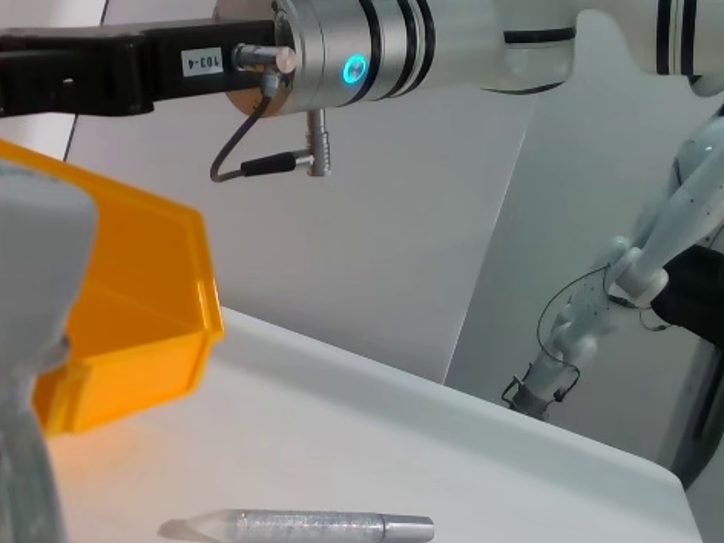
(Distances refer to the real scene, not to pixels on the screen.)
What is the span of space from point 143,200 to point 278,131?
13.07 inches

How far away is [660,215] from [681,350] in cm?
38.8

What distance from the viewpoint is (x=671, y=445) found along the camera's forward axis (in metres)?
2.041

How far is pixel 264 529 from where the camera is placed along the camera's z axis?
1.400 feet

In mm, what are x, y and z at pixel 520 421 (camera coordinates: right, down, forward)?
(128, 121, 759)

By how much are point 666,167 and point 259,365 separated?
65.82 inches

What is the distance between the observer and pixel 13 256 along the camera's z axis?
3.82 inches

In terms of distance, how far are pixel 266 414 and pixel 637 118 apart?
69.25 inches

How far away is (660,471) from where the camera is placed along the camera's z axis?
0.739 meters

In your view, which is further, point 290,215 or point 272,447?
point 290,215

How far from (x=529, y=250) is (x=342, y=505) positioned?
1.813m

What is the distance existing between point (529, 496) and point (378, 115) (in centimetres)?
37.6

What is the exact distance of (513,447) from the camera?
27.08 inches

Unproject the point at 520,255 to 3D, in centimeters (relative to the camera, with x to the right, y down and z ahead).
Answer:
(38.6, -3.9, 226.3)

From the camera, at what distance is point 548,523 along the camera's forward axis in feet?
1.846

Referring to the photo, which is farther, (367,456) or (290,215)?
(290,215)

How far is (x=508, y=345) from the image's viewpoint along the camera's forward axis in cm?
229.3

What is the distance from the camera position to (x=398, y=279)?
0.850 metres

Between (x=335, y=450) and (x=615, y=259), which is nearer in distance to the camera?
(x=335, y=450)

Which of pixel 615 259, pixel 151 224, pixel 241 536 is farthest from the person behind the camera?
pixel 615 259

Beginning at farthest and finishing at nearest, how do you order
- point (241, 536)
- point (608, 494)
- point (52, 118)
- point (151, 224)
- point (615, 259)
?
point (615, 259) > point (52, 118) > point (608, 494) > point (151, 224) > point (241, 536)

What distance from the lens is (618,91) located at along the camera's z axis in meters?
2.158

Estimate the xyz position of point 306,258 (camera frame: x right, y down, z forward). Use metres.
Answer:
(-0.051, -0.012, 0.858)
